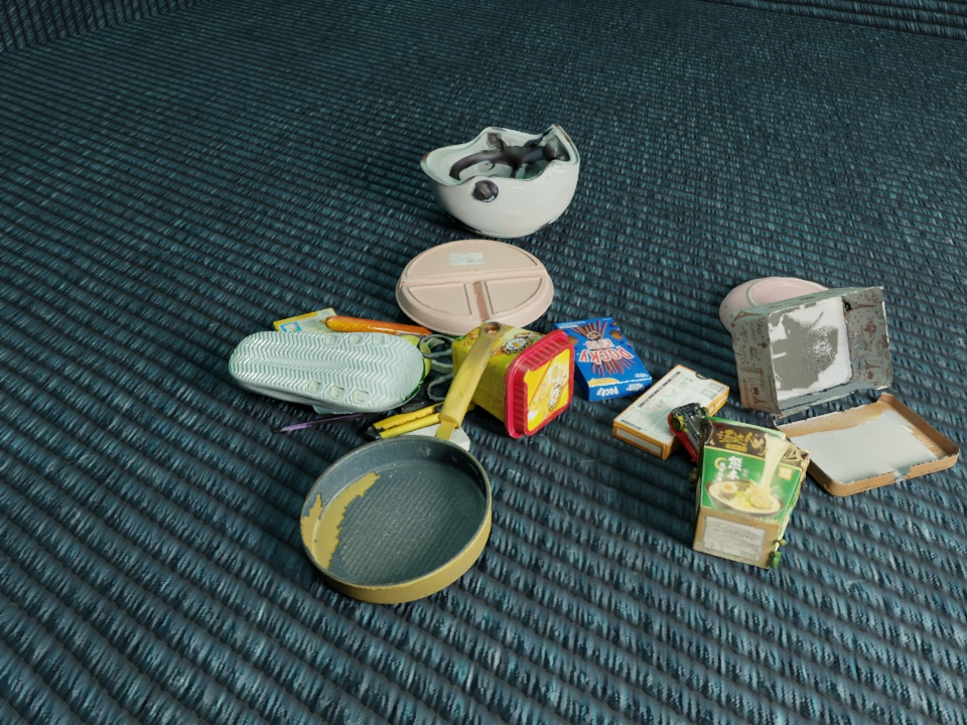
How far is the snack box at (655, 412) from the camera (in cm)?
113.2
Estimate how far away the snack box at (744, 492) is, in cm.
94.8
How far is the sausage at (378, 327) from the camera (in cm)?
126.0
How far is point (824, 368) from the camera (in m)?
1.04
